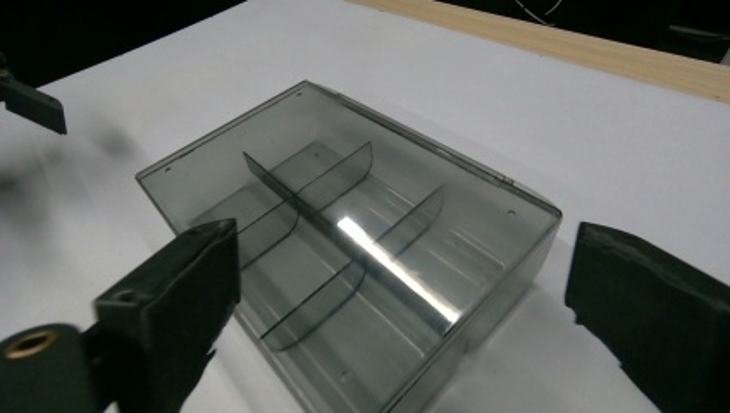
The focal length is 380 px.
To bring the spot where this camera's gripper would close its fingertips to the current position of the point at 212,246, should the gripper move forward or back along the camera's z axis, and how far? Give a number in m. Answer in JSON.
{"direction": "back", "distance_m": 0.038}

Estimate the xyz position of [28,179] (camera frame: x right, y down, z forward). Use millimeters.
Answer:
(-285, -22, 315)

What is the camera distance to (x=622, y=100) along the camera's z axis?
270 millimetres

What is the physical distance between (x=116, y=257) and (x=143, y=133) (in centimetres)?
14.5

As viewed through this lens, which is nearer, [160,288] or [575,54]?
[160,288]

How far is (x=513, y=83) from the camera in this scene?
0.304 metres

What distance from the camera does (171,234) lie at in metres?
0.245

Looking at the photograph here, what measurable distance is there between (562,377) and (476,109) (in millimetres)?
197

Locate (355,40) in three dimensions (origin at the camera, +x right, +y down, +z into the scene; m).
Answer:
(-0.010, -0.177, 0.397)

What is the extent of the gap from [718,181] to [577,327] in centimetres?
13.2

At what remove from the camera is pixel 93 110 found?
0.382 meters

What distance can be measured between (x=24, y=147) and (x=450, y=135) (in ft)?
1.289

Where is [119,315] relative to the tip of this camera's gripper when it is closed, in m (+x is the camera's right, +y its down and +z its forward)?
(-0.046, 0.010, -0.057)

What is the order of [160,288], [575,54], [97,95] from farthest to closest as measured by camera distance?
1. [97,95]
2. [575,54]
3. [160,288]

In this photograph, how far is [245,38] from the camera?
44.5cm

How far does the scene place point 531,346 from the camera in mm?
167

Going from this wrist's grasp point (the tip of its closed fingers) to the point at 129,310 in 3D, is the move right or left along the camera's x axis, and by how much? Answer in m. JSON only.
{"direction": "left", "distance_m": 0.044}

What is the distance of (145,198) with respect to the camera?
27.4 cm

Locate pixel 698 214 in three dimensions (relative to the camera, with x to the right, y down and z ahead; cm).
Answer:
(17.8, 0.4, 19.8)

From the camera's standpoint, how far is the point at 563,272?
18.7cm

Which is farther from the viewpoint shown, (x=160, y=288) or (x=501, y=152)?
(x=501, y=152)

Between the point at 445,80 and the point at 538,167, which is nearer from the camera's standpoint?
the point at 538,167

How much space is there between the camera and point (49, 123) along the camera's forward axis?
267mm

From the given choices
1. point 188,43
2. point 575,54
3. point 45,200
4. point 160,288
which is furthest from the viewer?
point 188,43

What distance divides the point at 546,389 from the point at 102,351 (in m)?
0.160

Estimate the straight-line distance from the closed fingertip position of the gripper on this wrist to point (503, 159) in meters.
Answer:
0.163

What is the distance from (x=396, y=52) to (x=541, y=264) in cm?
26.1
